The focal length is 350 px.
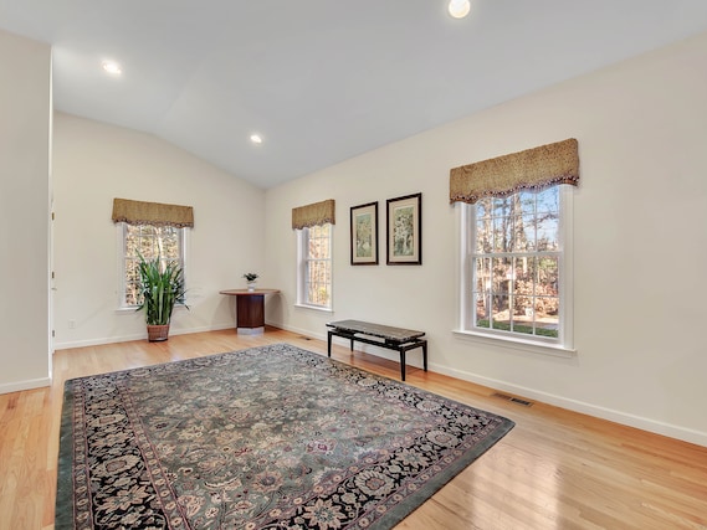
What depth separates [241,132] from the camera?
4.79m

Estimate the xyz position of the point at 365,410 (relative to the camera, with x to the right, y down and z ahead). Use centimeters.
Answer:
(10, 117, 279)

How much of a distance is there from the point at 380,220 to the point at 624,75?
2582 millimetres

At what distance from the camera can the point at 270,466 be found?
201 cm

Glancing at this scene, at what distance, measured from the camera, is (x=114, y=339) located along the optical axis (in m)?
5.15

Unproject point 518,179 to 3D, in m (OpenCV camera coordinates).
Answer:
(1.45, -0.75, 3.08)

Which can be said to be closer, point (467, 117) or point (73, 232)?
point (467, 117)

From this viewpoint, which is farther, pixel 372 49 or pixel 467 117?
pixel 467 117

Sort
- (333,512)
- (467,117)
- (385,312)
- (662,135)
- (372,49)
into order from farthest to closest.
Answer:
(385,312)
(467,117)
(372,49)
(662,135)
(333,512)

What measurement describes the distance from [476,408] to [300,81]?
3.48m

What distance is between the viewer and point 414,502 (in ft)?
5.61

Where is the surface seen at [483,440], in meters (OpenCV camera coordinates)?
(0.86, 1.17, 2.32)

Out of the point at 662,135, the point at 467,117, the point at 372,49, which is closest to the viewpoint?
the point at 662,135

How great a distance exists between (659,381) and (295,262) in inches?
188

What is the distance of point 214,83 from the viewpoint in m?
3.83

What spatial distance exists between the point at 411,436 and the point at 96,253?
512 cm

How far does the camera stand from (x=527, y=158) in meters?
3.03

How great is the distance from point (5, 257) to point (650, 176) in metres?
5.35

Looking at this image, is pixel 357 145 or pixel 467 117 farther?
pixel 357 145

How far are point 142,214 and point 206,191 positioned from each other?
3.67 ft

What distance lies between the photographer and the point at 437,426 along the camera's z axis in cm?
251

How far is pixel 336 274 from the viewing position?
5.12m

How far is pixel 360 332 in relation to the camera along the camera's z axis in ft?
12.9
